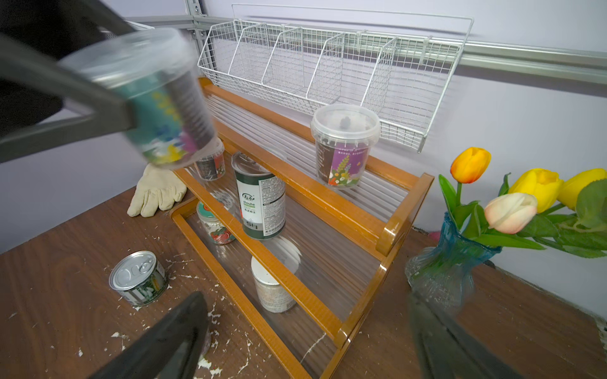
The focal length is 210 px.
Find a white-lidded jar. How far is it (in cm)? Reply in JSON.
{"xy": [344, 127], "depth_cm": 20.1}
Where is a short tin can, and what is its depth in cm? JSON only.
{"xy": [137, 277], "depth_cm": 39.3}
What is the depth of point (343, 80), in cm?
51.2
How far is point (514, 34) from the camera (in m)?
0.313
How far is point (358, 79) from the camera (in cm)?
49.0
